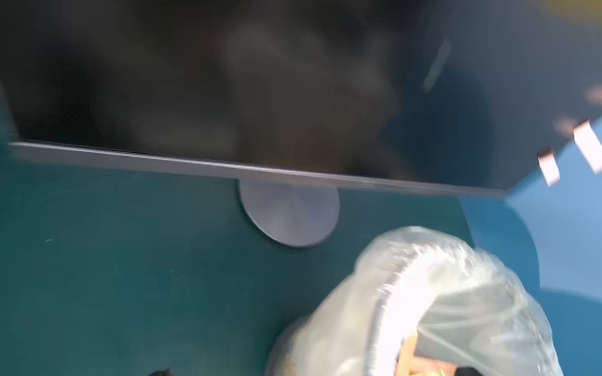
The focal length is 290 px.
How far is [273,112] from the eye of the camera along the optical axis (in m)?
0.24

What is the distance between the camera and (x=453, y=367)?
319 millimetres

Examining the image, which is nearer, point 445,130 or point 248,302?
point 445,130

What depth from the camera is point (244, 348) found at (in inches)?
15.07

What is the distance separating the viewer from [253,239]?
45.5 cm

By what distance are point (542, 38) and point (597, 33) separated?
0.06m

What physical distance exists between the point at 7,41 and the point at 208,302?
31.5 cm

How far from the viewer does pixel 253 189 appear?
0.48 metres

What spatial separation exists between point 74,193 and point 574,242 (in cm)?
90.4

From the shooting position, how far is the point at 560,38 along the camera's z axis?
25.1 cm

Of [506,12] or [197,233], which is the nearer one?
[506,12]

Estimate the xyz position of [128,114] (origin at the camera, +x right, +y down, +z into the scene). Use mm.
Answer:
(-119, -47, 210)

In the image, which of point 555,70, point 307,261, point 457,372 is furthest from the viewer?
point 307,261

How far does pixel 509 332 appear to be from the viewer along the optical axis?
268mm

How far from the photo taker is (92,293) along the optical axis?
0.34m

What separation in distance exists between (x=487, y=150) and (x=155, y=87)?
1.206 ft

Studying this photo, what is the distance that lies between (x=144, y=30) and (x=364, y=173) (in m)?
0.23

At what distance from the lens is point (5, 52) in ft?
0.55

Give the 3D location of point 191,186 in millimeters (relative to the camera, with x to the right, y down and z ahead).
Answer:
(-167, 0, 449)

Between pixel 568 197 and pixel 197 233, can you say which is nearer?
pixel 197 233

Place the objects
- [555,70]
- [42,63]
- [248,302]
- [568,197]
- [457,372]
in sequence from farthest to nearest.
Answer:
1. [568,197]
2. [248,302]
3. [555,70]
4. [42,63]
5. [457,372]

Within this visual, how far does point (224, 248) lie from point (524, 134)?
0.43 metres

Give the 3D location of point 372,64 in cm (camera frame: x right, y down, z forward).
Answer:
(5.5, -8.8, 22.6)
